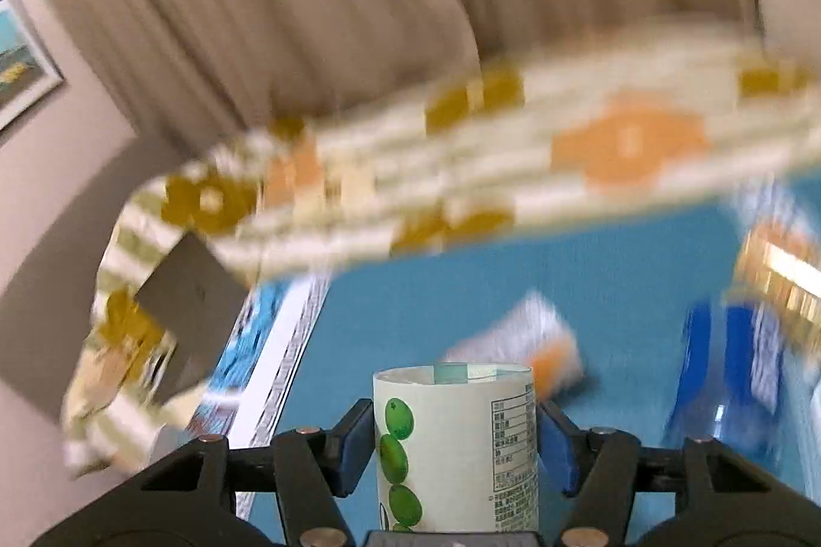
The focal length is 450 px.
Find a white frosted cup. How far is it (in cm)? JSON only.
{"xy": [453, 426], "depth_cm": 11.2}
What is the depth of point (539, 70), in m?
0.984
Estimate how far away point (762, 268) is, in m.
0.215
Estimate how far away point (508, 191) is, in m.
0.763
